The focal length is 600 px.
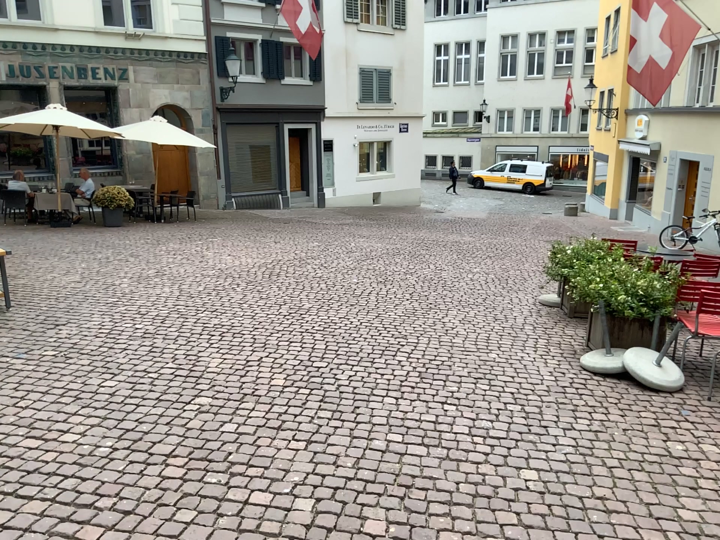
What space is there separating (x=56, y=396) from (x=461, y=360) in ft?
9.77

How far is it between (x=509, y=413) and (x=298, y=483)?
162 centimetres

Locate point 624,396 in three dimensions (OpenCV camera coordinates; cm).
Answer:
(193, 90, 425)

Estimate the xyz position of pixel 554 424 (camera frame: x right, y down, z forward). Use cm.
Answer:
(125, 96, 370)

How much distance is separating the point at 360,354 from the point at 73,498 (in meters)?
2.62

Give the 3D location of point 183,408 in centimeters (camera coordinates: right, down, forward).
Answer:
(-105, 84, 365)

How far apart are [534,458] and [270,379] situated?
1864 millimetres

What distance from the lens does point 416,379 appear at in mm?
4375

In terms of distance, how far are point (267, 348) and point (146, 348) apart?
0.96m

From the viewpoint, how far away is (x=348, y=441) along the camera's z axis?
3.31 meters

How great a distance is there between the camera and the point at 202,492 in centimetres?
273

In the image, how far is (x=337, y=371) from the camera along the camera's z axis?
446cm

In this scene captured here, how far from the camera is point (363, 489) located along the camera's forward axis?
9.28 feet

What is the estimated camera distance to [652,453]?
11.1 feet

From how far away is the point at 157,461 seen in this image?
2986 mm

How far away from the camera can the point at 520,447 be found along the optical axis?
11.1 ft

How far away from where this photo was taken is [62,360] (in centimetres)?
441
